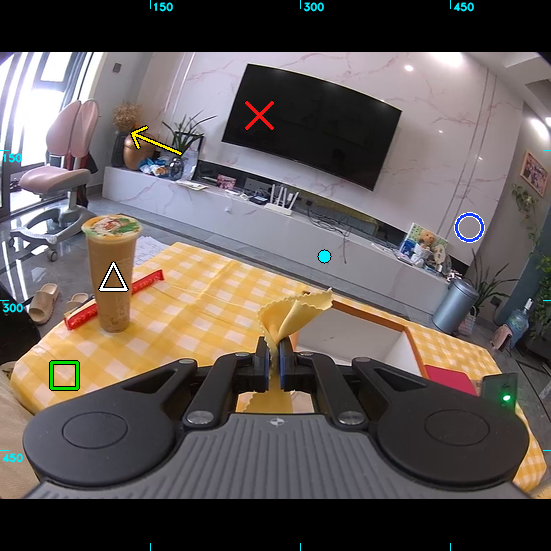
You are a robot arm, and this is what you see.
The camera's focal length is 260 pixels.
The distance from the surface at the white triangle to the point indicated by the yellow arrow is 1.98 m.
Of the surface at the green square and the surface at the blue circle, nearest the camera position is the surface at the green square.
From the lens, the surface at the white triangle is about 0.30 m away.
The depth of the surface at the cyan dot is 1.75 m.
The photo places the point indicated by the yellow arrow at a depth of 1.58 m.
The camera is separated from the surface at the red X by 1.53 m.
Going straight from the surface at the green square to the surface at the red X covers 1.83 m.
